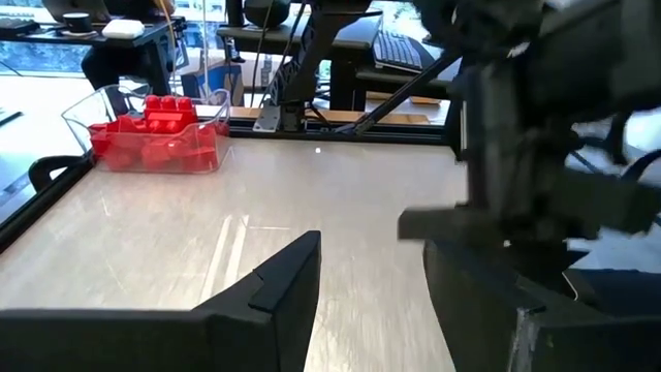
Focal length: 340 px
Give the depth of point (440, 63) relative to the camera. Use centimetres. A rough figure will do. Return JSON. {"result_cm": 66}
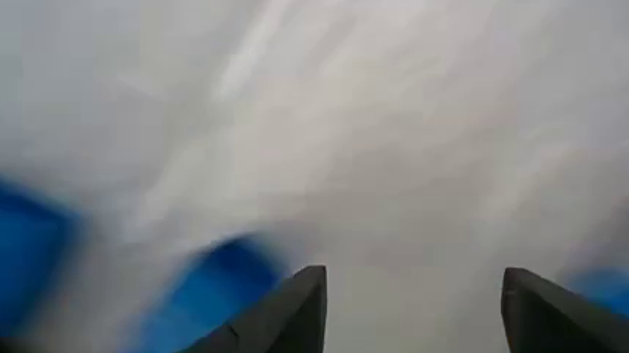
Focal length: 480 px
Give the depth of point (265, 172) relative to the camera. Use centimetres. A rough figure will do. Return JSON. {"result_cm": 22}
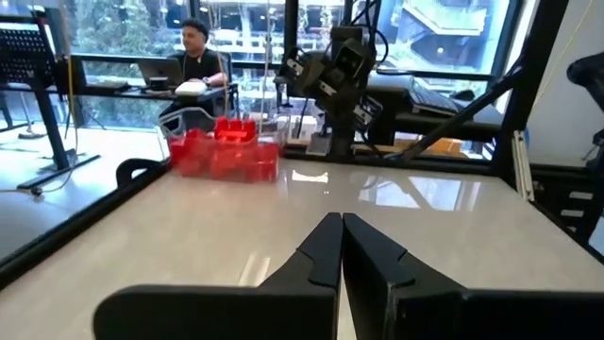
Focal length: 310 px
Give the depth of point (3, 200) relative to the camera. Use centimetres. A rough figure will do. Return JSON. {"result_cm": 216}
